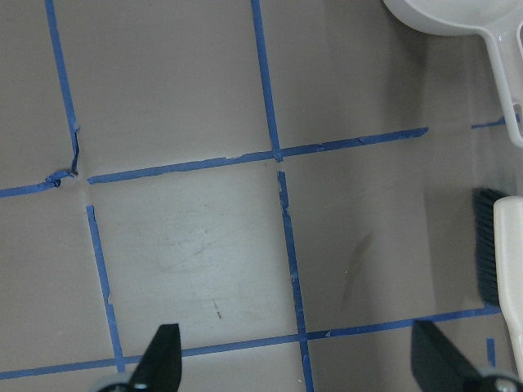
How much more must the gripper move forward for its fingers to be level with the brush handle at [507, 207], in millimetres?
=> 259 mm along the approach axis.
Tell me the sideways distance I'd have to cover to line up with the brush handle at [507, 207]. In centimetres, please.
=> Roughly 25.3 cm right for the brush handle at [507, 207].
